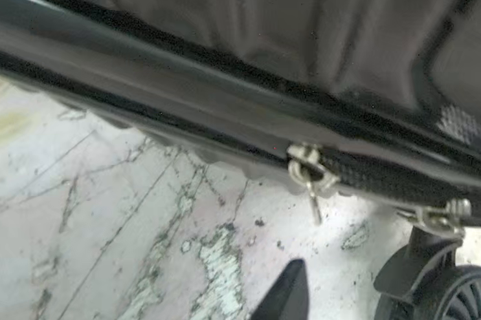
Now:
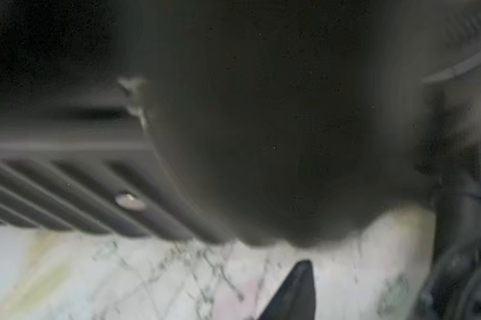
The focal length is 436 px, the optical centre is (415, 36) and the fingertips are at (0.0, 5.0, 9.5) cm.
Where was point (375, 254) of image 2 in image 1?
[345, 203]
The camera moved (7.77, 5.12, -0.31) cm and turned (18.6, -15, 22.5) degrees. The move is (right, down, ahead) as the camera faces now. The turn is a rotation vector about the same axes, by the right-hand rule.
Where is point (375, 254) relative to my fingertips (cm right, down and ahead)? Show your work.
In image 1: (345, 203)
Lens distortion: small
Corrected for the turn = (345, 203) rotated by (-18.6, 15, -22.5) degrees = (573, 391)
Parallax in x = 573 - 375 = 198 px
Pixels from centre = 573 - 415 = 158 px
Depth = (focal length * move right - pixels from centre * move ahead) / parallax = (436 * 7.77 - 158 * (-0.31)) / 198 = (3387.72 - (-48.98)) / 198 = 3436.7 / 198 = 17.4 cm
Right of the camera: about -1.6 cm
Down from the camera: about 8.2 cm
From the fingertips = (right, down, depth) - fingertips = (-1.6, 8.2, 17.4) - (0.0, 5.0, 9.5) = (-1.6, 3.2, 7.9) cm
Would closing now pinch that exact spot? no
